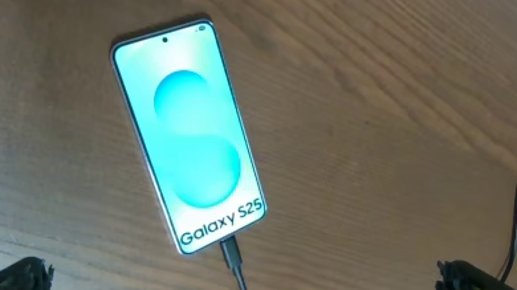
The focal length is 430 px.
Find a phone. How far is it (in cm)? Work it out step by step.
Pixel: (169, 60)
Opposite edges: (159, 31), (227, 236)
Size in the image = √((227 − 159)² + (236 − 31)²) = 216 px
Actual size ≈ 14.4 cm
Depth = focal length × actual size / size in the image = 430 × 14.4 / 216 = 28.7 cm
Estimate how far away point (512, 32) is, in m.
0.449
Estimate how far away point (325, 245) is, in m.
0.354
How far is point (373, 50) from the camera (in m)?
0.358
